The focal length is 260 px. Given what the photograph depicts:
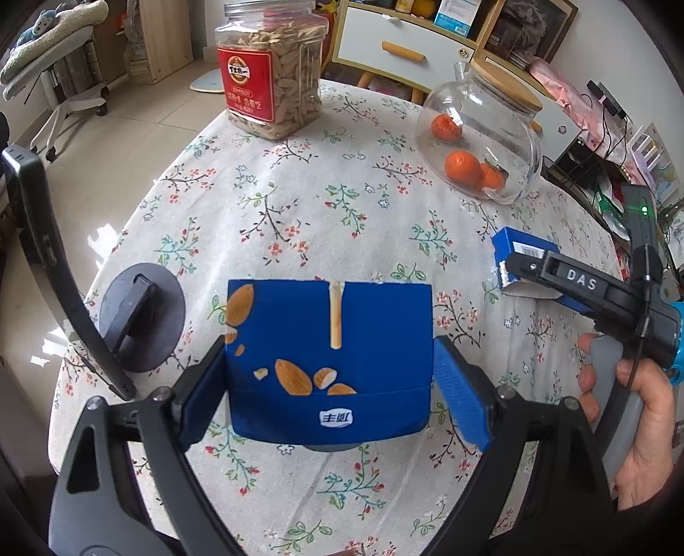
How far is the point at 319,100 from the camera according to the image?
0.251 meters

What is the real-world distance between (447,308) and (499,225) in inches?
4.96

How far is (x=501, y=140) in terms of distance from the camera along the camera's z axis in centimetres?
17.9

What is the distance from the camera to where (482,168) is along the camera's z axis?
0.688ft

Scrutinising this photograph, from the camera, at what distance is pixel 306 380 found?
0.100m

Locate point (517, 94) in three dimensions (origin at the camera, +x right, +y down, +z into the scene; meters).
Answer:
(0.161, -0.152, 0.147)

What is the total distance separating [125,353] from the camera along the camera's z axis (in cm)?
14.3

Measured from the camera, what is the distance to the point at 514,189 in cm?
18.8

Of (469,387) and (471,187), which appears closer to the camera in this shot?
(469,387)

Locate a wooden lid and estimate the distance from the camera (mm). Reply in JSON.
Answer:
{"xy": [506, 83], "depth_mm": 152}

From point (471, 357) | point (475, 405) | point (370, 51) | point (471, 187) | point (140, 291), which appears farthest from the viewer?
point (370, 51)

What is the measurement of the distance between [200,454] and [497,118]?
34.3 centimetres

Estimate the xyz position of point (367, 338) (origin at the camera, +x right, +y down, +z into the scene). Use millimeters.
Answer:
(15, 29, 108)

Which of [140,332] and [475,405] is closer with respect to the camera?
[475,405]

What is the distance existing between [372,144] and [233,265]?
0.186m

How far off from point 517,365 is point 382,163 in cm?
22.8

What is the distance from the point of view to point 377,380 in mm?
103

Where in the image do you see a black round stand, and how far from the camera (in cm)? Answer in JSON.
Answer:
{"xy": [141, 316], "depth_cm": 15.3}

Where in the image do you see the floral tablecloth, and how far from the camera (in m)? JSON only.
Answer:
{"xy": [299, 205], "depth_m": 0.206}

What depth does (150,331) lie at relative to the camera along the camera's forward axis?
15.3 centimetres
